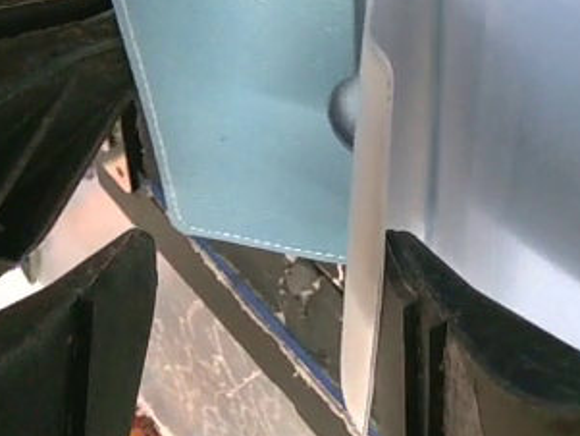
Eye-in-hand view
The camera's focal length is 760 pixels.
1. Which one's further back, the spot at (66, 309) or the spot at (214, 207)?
The spot at (214, 207)
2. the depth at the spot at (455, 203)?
16.7 cm
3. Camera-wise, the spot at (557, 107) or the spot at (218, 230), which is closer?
The spot at (557, 107)
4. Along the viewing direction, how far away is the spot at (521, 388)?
6.7 cm
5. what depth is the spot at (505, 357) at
8.1 cm
